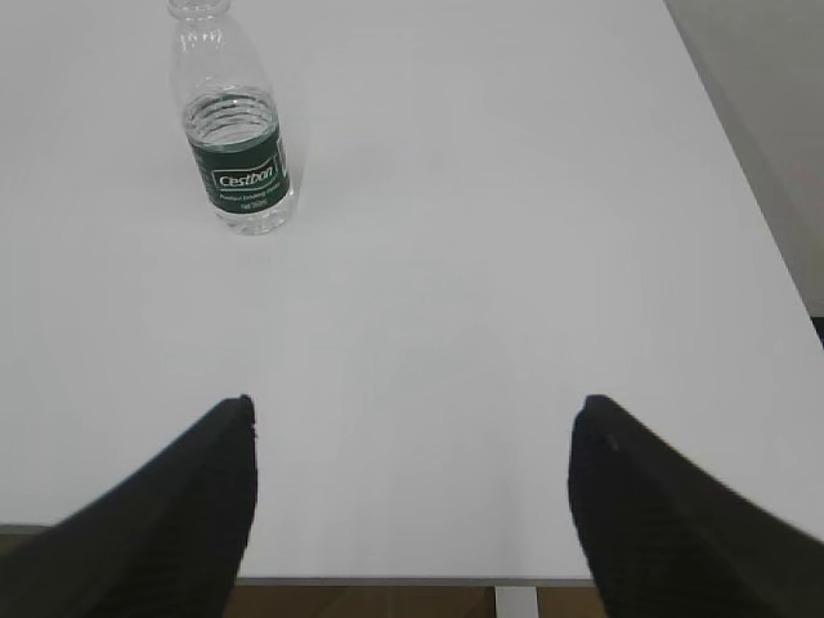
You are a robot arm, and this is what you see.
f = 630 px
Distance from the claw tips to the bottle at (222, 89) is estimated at 284 mm.
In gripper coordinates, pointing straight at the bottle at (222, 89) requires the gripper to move up.
